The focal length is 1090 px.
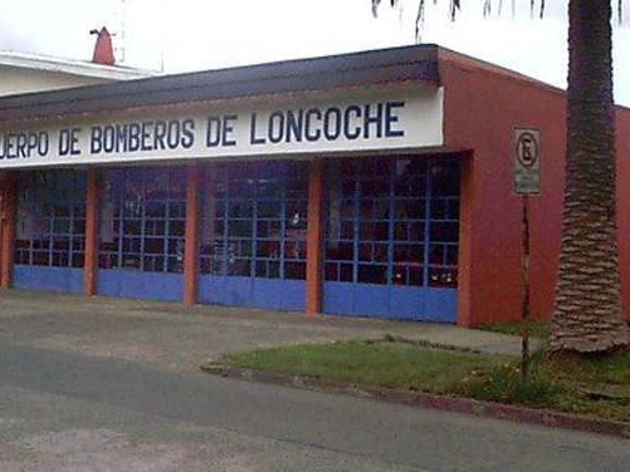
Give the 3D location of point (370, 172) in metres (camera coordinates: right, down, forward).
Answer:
(1.07, -1.23, 21.20)

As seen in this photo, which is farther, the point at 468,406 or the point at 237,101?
the point at 237,101

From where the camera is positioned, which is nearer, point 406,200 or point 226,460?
point 226,460

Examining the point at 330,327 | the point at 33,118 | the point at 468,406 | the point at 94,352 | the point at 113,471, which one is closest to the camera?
the point at 113,471

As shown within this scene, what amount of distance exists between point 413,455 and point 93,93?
17.1m

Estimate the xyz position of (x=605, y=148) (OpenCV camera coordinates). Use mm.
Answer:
(3382, -1018, 12806)

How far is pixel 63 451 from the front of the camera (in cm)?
859

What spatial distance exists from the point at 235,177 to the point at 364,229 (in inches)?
144

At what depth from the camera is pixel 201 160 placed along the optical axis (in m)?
22.4

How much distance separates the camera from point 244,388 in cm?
1281

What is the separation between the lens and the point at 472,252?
19.5 metres

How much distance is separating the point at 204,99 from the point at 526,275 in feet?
36.2

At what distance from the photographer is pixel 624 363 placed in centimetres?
1260

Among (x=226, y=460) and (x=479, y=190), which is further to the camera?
(x=479, y=190)

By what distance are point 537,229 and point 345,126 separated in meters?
4.38

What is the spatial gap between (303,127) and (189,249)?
5.30 metres

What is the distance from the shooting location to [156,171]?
25245 millimetres

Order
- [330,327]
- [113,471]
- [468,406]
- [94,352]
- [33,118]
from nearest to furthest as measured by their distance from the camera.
[113,471] < [468,406] < [94,352] < [330,327] < [33,118]

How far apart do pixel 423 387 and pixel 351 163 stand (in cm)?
980

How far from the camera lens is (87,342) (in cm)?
1693

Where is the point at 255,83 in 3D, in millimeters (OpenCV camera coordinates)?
(-1111, -2873, 20510)

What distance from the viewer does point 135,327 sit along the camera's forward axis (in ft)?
62.2

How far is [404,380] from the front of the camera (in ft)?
41.0
